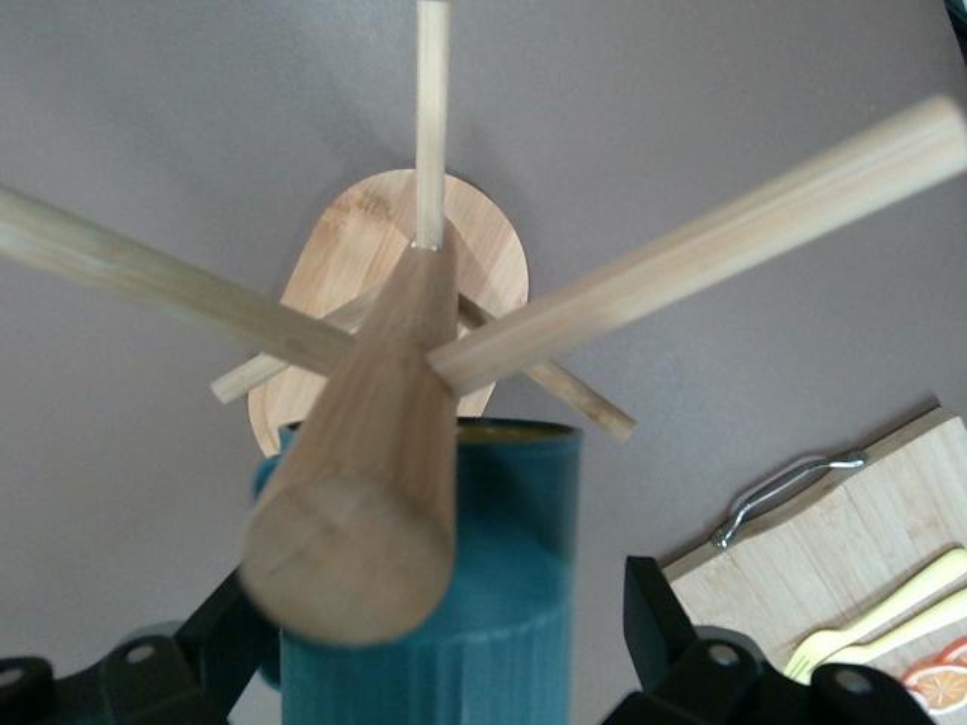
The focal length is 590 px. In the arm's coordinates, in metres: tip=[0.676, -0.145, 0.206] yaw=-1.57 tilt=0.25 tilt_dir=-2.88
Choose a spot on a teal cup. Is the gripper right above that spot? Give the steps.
Teal cup: at (488, 660)
Spot straight below the gripper: (448, 359)
Error right in the image: about 0.008 m
Error up in the image: about 0.024 m, after correcting for the viewing angle (in raw pixels, the point is below the landing spot)
Image right, in the arm's axes = (cos(yaw), sin(yaw)) = (cos(-1.57), sin(-1.57)) = (0.001, -1.000)
Image up, in the arm's axes = (-sin(yaw), cos(yaw)) = (1.000, 0.001)
Move = error right * image right + error up * image up = 0.008 * (0.001, -1.000) + 0.024 * (1.000, 0.001) = (0.024, -0.008) m
New position = tip + move = (0.676, -0.145) + (0.024, -0.008) = (0.700, -0.153) m
Length of the move = sqrt(0.024^2 + (-0.008)^2) = 0.025 m
Lined up (within 0.02 m)? 0.025 >= 0.02, so no
